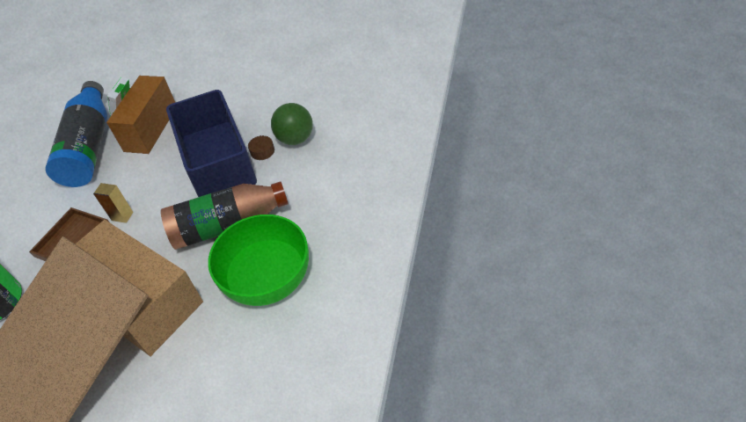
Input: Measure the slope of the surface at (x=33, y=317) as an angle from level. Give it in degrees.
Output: 22 degrees.
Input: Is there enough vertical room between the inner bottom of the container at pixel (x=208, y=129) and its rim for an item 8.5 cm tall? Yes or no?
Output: No.
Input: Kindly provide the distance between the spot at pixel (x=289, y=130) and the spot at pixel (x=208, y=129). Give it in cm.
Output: 14.4 cm.
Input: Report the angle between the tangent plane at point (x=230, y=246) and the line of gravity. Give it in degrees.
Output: 19 degrees.
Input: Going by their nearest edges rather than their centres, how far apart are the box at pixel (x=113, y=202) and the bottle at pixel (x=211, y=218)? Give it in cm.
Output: 6.3 cm.
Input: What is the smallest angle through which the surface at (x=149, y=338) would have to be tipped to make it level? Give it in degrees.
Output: 90 degrees.
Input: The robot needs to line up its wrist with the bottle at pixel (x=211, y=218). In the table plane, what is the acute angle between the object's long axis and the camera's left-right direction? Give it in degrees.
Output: 20 degrees.
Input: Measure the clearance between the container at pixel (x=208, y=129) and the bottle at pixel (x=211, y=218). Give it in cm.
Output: 2.2 cm.
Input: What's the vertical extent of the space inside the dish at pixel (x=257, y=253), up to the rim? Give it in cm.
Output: 3.5 cm.
